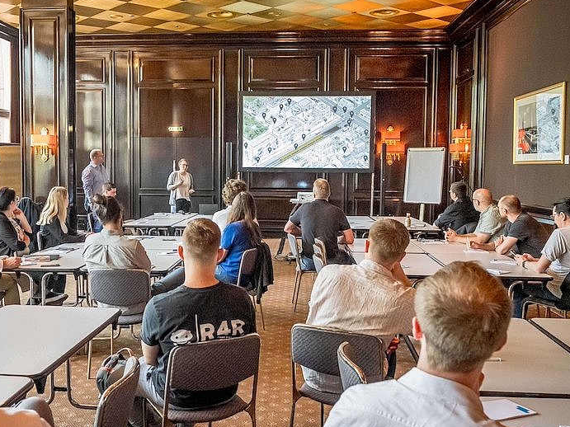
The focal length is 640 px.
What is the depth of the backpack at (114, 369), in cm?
283.0
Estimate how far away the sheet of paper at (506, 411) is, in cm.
200.9
